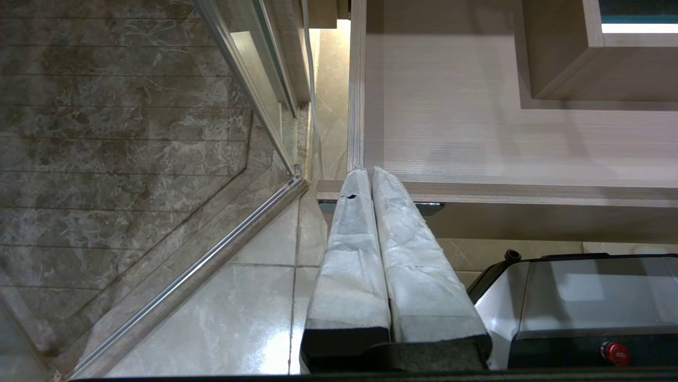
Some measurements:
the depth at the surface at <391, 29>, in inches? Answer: 17.1 inches.
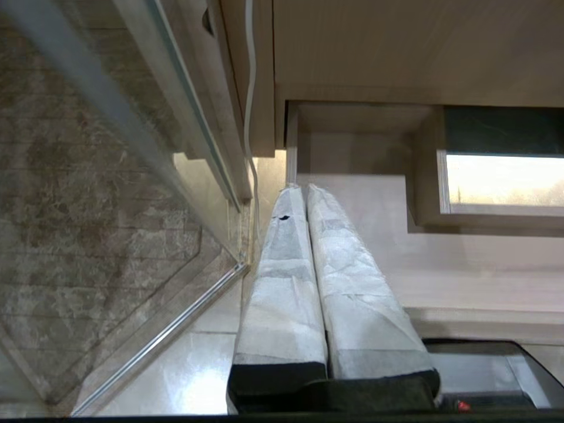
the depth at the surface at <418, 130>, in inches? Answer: 24.9 inches.
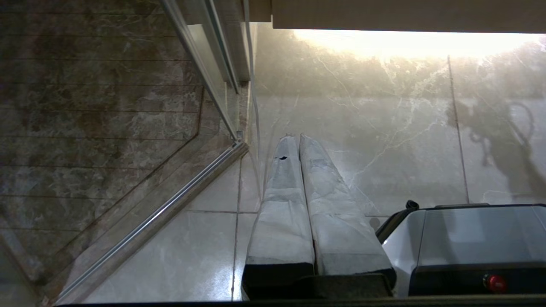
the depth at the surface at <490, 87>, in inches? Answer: 23.9 inches.
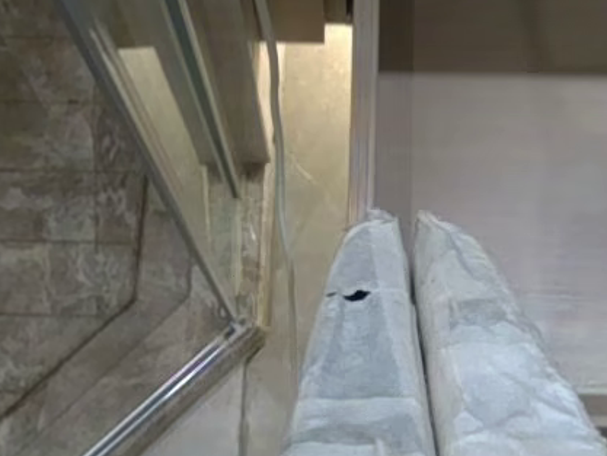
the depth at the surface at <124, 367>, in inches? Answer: 30.8 inches.
